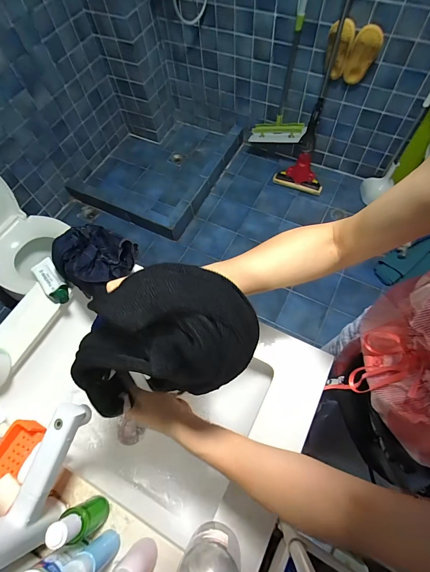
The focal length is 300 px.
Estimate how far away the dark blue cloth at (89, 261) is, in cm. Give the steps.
Edge pixels: (64, 279), (128, 240)
Real size ≈ 15.1 cm
Apparent size = √((128 - 64)² + (279 - 240)²) = 75 px
Distance = focal length × real size / apparent size = 300 × 15.1 / 75 = 60.4 cm
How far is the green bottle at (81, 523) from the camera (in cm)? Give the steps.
Edge pixels: (44, 540), (109, 509)
Real size ≈ 9.5 cm
Apparent size = √((109 - 44)² + (540 - 509)²) = 72 px
Distance = focal length × real size / apparent size = 300 × 9.5 / 72 = 39.6 cm
